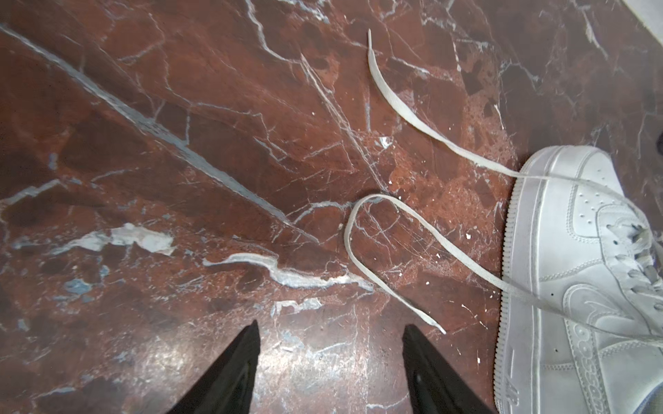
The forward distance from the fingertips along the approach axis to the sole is 7.4cm.
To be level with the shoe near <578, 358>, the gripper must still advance 5.0cm.
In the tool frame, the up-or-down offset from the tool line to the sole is 12.9cm down.
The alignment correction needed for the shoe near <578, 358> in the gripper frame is 19.9cm to the right and 9.6cm down.
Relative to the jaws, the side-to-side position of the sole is 17.8cm to the right.
